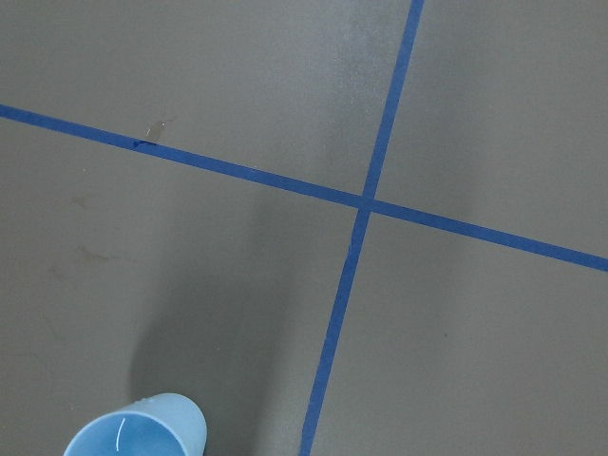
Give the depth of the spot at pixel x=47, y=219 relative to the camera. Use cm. 35.1 centimeters
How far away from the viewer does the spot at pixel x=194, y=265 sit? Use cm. 34.8 centimeters
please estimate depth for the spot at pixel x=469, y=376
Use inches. 13.4 inches
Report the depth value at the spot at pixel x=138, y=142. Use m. 0.359 meters
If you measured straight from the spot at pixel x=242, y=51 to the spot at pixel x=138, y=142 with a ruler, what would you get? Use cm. 11.5 centimeters
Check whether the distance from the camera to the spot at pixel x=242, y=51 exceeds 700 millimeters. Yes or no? no
